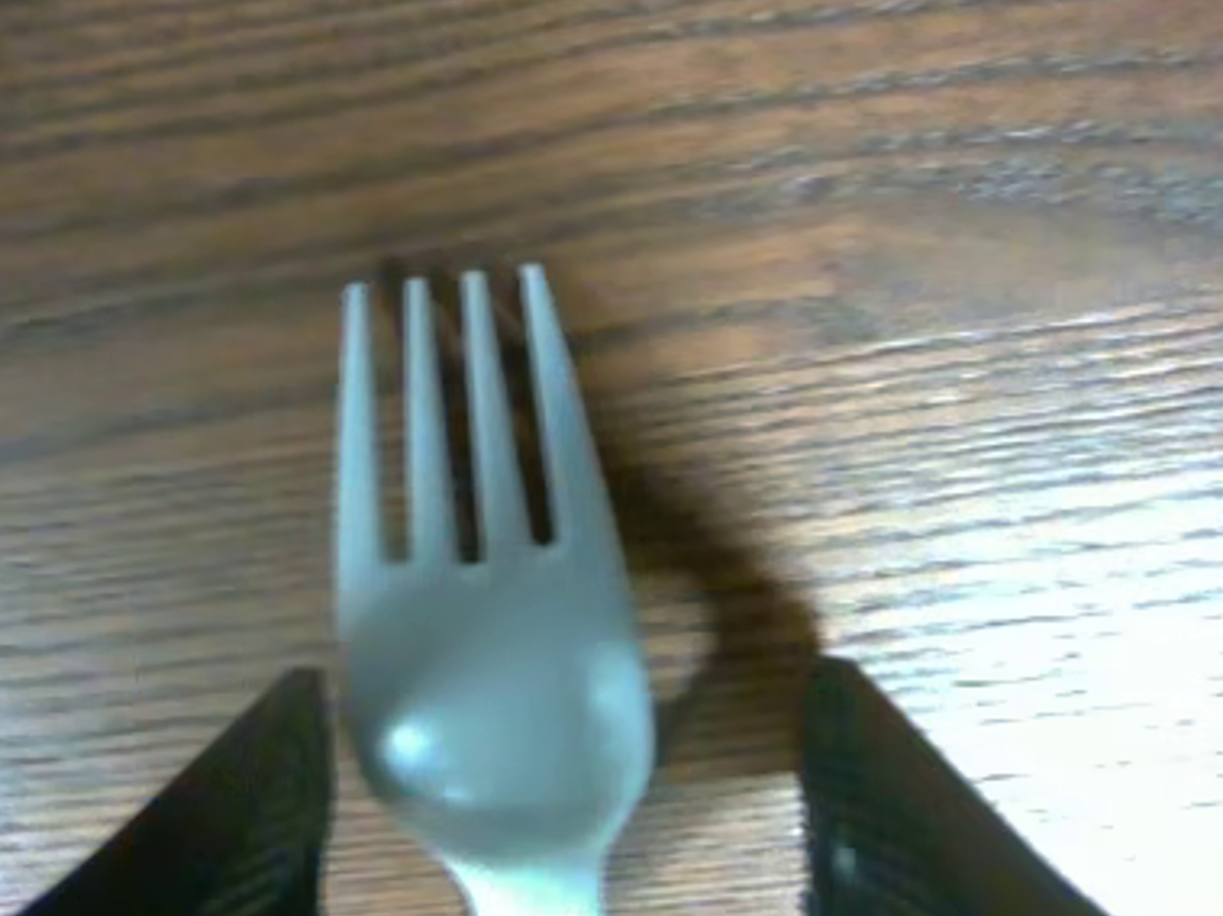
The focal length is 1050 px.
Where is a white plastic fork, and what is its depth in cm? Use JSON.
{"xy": [498, 701], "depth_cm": 9.0}
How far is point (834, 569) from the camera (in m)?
0.096
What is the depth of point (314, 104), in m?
0.092
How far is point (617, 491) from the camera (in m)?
0.096
